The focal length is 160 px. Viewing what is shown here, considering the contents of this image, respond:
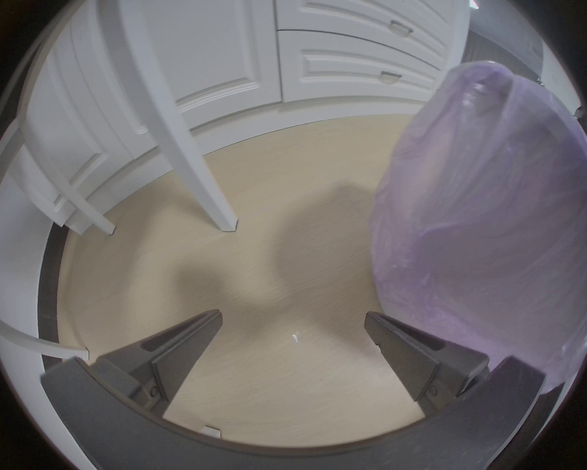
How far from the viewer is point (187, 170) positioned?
0.460 feet

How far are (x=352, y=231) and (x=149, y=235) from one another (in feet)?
1.30

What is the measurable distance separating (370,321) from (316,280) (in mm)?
131

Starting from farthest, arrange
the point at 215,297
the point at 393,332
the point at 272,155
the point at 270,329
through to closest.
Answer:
1. the point at 272,155
2. the point at 215,297
3. the point at 270,329
4. the point at 393,332

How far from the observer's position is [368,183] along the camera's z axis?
11.87 inches

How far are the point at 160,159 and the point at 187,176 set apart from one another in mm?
311

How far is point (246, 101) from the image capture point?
29.6cm

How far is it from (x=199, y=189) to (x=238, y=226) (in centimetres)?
10.4

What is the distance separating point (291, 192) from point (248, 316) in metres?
0.22

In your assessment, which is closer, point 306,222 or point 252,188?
point 306,222

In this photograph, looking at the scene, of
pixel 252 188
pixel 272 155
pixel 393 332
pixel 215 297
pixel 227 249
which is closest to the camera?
pixel 393 332

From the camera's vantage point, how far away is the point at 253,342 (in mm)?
177

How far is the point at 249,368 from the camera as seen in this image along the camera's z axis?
16.0cm

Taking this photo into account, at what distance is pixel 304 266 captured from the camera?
224 mm

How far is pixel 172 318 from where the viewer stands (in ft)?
0.62

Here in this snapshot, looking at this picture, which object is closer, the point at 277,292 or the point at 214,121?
the point at 277,292

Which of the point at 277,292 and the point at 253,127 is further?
the point at 253,127

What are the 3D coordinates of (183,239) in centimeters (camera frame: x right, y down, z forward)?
(-20.0, 0.7, 25.4)

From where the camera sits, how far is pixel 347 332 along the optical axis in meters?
0.18

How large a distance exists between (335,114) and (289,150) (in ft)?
0.82

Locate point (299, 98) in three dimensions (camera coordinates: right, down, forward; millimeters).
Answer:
(17, -359, 338)

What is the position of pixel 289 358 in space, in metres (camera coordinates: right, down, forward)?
(-0.004, 0.154, 0.166)

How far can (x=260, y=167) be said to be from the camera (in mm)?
330
